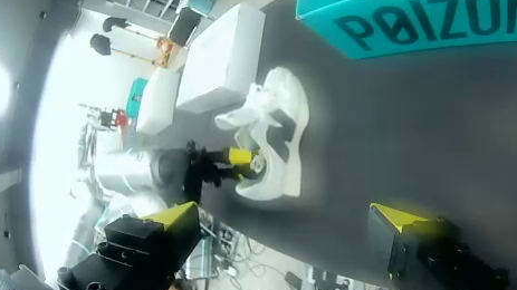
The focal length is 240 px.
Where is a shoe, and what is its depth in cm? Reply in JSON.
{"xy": [269, 124], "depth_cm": 45.0}
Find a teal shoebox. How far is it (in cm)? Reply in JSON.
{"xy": [431, 21], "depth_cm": 26.0}
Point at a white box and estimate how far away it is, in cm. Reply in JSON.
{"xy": [222, 58], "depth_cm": 62.3}
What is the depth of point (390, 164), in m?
0.347
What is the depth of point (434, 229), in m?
0.062
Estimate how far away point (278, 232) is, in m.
0.479
